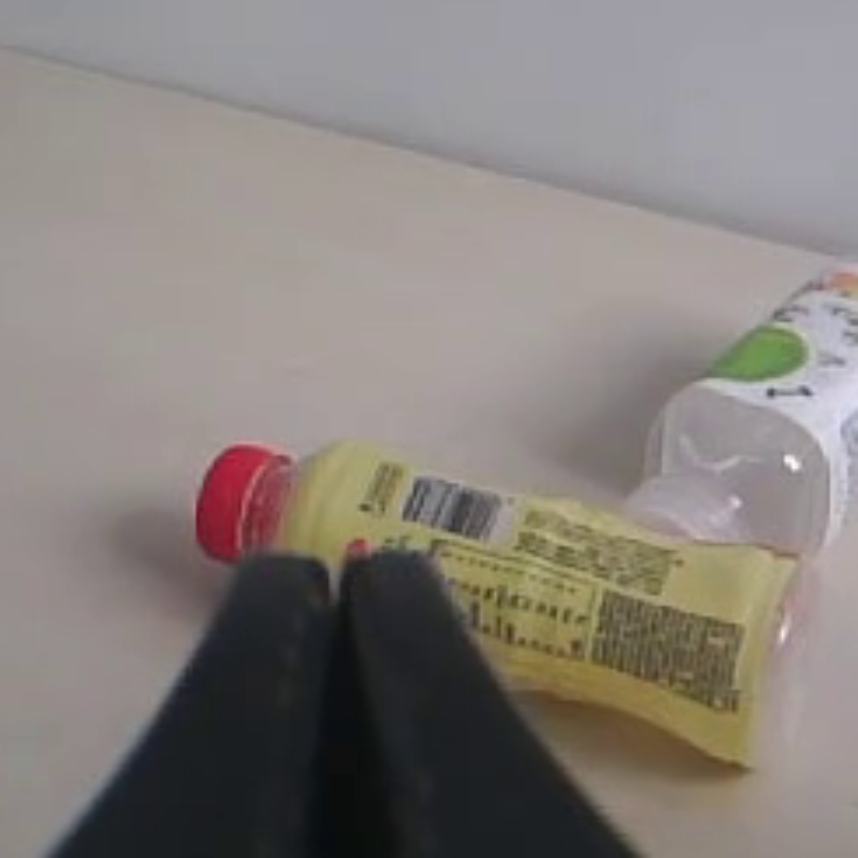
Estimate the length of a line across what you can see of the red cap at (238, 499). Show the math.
Physical size ≈ 4.0 cm
Opposite edges: (223, 562), (251, 446)
Size in pixels = √((251 - 223)² + (562 - 446)²) = 119 px
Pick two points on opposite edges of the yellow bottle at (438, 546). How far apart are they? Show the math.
Physical size ≈ 19.7 cm
Opposite edges: (212, 467), (790, 670)
Size in pixels = √((790 - 212)² + (670 - 467)²) = 613 px
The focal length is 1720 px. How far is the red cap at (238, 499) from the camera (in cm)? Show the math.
Depth = focal length × physical size / size in pixels = 1720 × 4.0 / 119 = 57.8 cm
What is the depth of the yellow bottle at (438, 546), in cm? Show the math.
Depth = focal length × physical size / size in pixels = 1720 × 19.7 / 613 = 55.3 cm
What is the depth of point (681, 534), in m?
0.551
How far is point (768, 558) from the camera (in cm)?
51.2
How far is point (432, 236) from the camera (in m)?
0.836
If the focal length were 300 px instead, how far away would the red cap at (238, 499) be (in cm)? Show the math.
Depth = focal length × physical size / size in pixels = 300 × 4.0 / 119 = 10.1 cm
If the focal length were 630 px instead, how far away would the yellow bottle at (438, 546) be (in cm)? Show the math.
Depth = focal length × physical size / size in pixels = 630 × 19.7 / 613 = 20.2 cm
